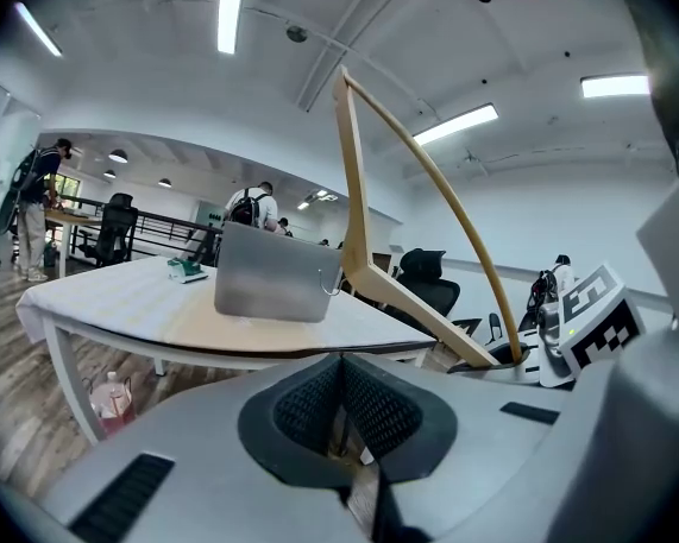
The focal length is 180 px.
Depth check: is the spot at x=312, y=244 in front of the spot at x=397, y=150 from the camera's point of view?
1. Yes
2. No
1.
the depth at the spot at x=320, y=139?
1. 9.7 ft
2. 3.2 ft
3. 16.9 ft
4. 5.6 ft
1.
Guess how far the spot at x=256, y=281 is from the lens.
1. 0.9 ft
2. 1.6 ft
2.
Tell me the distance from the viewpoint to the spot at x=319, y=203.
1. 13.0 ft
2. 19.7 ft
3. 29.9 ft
2.
